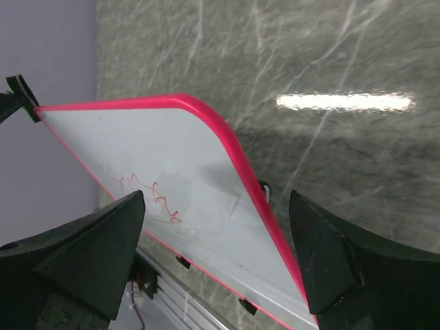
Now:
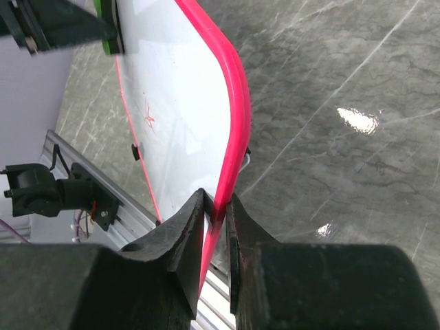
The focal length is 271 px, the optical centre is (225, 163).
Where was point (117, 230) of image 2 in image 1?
[160, 297]
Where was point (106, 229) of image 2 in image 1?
[151, 297]
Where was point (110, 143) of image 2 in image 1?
hidden
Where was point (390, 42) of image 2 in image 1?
[326, 127]
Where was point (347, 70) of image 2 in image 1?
[299, 153]
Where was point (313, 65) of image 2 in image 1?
[271, 150]
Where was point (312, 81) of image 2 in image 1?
[274, 164]
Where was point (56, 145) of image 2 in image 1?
hidden
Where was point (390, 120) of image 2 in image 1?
[343, 199]
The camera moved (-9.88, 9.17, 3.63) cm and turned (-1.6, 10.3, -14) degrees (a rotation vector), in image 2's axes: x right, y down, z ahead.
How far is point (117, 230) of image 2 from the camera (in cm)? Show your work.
Same point in image 1: (160, 297)
Lens distortion: small
Corrected for the turn = (160, 297) rotated by (1.6, -10.3, 14) degrees = (75, 270)
Shift in x = 75 − 117 = -42 px
Pixels from centre = 75 − 225 = -150 px
Depth = (focal length × move right − pixels from centre × move ahead) / shift = (271 × (-9.88) − (-150) × 3.63) / (-42) = (-2677.48 − (-544.5)) / (-42) = -2132.98 / (-42) = 50.8 cm
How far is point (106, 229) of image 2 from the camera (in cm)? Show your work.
Same point in image 1: (151, 297)
Lens distortion: small
Corrected for the turn = (151, 297) rotated by (1.6, -10.3, 14) degrees = (65, 269)
Shift in x = 65 − 106 = -41 px
Pixels from centre = 65 − 225 = -160 px
Depth = (focal length × move right − pixels from centre × move ahead) / shift = (271 × (-9.88) − (-160) × 3.63) / (-41) = (-2677.48 − (-580.8)) / (-41) = -2096.68 / (-41) = 51.1 cm
